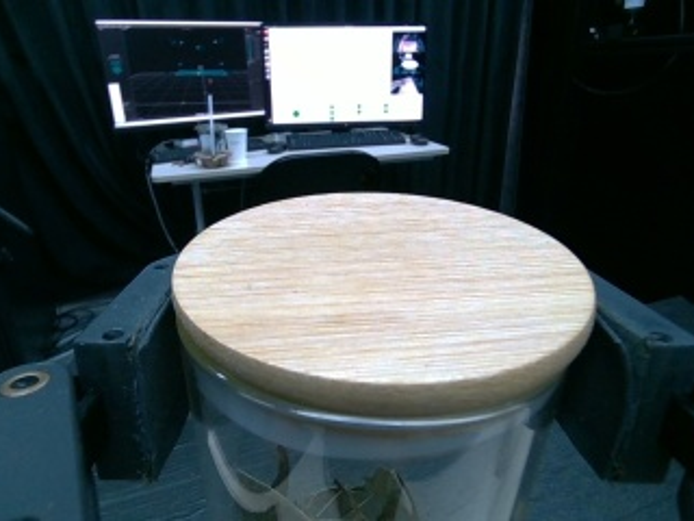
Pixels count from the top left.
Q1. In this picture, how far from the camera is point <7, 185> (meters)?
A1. 1.533 meters.

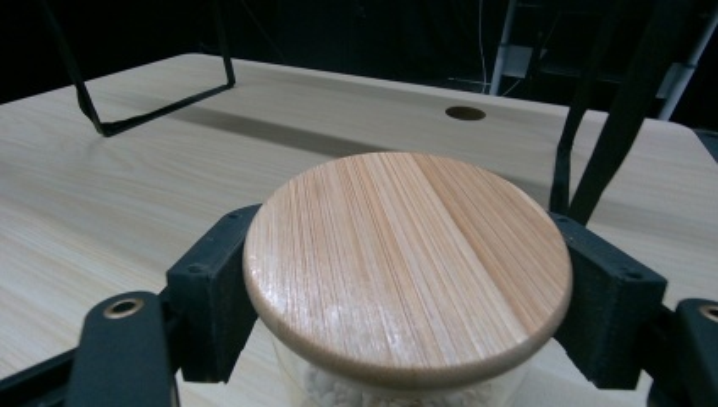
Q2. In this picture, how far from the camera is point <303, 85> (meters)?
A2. 0.550 meters.

